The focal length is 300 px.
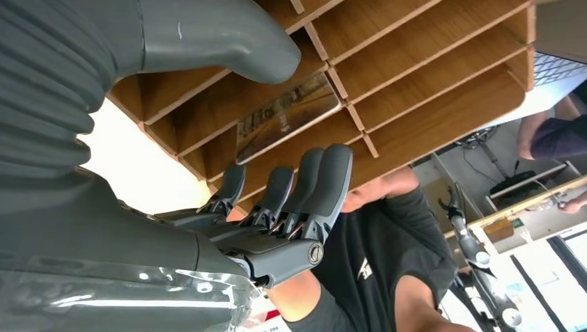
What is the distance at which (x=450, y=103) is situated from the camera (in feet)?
0.63

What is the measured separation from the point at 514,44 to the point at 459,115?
0.05 m

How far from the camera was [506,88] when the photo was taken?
7.23 inches

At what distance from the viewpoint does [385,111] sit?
18.0cm

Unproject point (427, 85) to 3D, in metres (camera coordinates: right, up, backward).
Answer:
(0.079, 0.047, -0.176)

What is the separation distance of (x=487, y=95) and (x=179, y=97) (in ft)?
0.60

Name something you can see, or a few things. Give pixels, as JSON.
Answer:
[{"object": "tray", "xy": [429, 103]}, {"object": "card", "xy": [286, 113]}]

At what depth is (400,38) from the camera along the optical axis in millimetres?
167

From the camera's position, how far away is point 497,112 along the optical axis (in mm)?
181

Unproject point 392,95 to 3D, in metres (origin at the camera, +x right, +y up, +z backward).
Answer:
(0.060, 0.042, -0.181)

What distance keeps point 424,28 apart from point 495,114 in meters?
0.07

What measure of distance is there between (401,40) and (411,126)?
0.06 m

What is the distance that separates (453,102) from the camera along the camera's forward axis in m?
0.19

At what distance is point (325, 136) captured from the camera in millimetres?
191

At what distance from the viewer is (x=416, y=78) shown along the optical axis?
7.07 inches
